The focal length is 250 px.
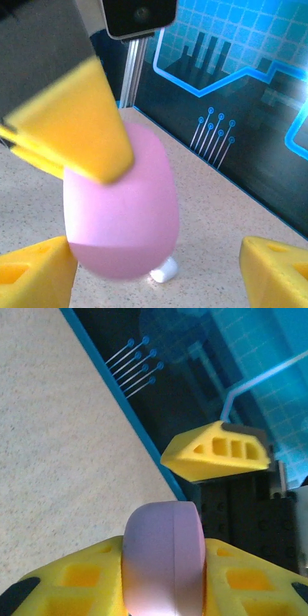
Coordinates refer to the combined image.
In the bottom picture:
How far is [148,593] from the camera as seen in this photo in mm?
70

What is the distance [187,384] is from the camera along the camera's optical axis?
641 millimetres

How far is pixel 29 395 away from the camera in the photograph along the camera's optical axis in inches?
17.23

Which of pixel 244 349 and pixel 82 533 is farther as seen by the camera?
pixel 244 349

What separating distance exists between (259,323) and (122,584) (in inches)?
24.46

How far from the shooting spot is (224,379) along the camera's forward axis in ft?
1.98

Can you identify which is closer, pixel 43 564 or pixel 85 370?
pixel 43 564

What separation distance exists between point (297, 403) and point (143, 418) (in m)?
0.40

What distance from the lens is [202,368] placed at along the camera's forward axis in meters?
0.61

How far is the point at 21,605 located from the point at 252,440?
5.27 inches

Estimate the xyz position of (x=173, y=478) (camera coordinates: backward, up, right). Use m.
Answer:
(-0.754, -0.049, 0.057)

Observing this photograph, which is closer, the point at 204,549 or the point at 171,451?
the point at 204,549

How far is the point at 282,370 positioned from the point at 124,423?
0.39m

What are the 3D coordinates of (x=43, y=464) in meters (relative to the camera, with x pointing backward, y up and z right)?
(-0.406, -0.004, -0.177)

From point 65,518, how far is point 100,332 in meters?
0.52

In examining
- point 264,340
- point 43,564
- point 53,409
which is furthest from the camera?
point 264,340

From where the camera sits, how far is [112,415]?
2.020ft

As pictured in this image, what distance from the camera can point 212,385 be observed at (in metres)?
0.62

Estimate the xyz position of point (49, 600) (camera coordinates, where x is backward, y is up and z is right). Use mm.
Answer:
(-56, -31, -23)

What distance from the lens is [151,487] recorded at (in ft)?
2.05

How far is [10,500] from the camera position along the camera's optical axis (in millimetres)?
341

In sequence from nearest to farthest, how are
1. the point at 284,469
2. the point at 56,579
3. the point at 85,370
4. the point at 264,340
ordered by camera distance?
the point at 56,579 < the point at 284,469 < the point at 264,340 < the point at 85,370

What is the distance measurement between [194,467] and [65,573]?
91mm
